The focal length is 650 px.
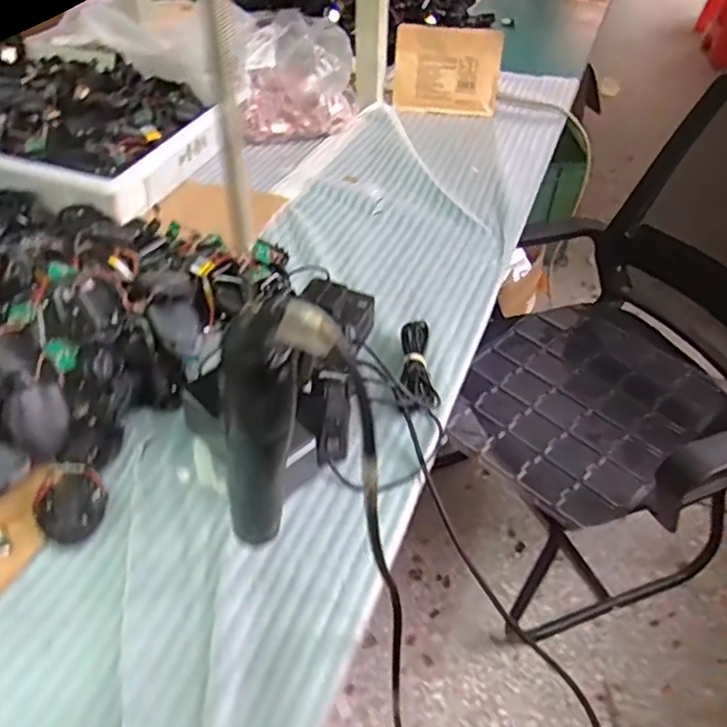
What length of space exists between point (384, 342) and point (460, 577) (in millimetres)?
764

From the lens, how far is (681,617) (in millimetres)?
1232

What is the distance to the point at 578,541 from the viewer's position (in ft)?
4.452

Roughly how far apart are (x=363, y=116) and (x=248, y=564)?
0.840 meters

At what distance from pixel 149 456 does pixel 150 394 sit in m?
0.067

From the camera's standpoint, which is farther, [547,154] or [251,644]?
[547,154]

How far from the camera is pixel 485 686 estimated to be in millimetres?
1151

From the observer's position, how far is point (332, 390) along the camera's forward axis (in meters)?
0.559

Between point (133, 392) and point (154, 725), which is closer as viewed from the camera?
point (154, 725)

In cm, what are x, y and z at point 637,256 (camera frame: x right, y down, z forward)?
(49.5, -19.3, 117.7)

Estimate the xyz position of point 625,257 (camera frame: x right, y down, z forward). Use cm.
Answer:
(48.4, -19.6, 120.1)

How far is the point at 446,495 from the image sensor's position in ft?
4.713

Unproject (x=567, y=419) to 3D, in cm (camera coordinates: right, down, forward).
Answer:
(33.1, 9.1, 106.0)

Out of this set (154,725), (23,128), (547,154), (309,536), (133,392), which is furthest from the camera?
(547,154)

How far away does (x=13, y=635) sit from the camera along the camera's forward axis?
1.508 ft

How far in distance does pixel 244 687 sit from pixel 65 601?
150 millimetres

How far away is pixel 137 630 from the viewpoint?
0.460m

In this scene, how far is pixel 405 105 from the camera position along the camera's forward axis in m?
1.143

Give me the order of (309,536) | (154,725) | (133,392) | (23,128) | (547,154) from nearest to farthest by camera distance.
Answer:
(154,725)
(309,536)
(133,392)
(23,128)
(547,154)

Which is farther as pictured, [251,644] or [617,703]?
[617,703]

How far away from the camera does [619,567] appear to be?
132.0 cm

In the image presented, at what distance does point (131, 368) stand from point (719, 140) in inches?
42.47

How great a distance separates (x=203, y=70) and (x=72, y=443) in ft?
2.339
